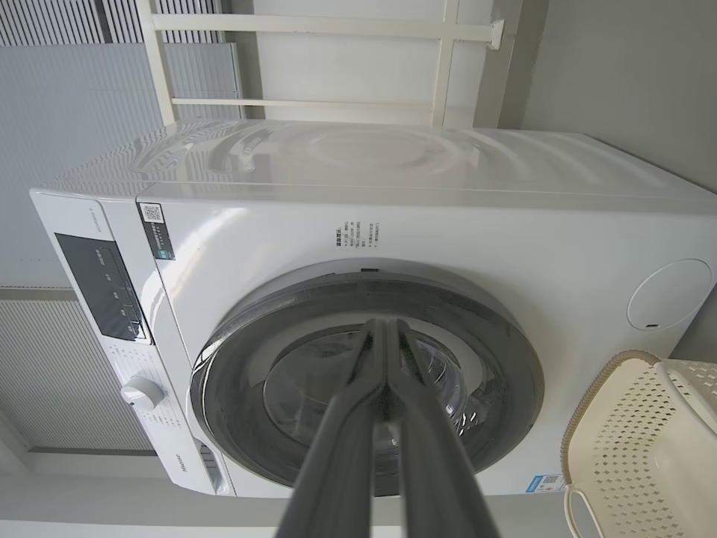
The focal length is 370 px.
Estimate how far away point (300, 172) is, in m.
0.418
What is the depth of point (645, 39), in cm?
56.0
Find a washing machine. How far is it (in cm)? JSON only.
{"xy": [251, 234], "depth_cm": 37.6}
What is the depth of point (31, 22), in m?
0.841
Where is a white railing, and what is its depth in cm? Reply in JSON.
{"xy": [444, 31], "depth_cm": 91.1}
